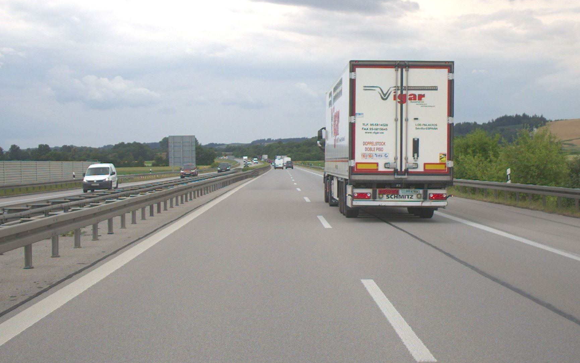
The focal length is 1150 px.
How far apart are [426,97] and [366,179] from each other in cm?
242

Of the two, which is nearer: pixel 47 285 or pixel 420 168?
pixel 47 285

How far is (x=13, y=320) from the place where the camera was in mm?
10728

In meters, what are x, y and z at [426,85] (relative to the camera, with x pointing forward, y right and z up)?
(27.44, 3.26, 2.27)

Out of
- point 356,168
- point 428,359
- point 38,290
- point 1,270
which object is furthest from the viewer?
point 356,168

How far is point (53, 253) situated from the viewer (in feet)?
61.3

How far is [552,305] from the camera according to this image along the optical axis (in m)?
12.2

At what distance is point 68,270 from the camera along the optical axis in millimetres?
15827

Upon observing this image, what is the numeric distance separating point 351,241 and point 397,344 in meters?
12.0

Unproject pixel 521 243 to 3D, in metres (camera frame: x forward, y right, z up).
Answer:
(21.13, 4.25, -1.14)

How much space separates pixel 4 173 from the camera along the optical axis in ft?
239

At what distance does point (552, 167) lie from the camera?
47949mm

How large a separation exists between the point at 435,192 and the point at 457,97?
2309 millimetres

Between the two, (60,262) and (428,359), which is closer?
(428,359)

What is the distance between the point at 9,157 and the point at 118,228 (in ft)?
168

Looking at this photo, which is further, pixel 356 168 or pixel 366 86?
pixel 356 168

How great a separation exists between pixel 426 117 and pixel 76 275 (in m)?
14.1

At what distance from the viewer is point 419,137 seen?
27.4 meters

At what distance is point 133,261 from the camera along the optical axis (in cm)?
1713

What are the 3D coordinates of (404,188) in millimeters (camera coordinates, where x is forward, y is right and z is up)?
(27676, 2752, -154)

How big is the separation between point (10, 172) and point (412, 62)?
5188 centimetres

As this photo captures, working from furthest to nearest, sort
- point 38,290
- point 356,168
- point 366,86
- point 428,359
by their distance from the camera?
point 356,168 → point 366,86 → point 38,290 → point 428,359

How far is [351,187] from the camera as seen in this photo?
33673mm
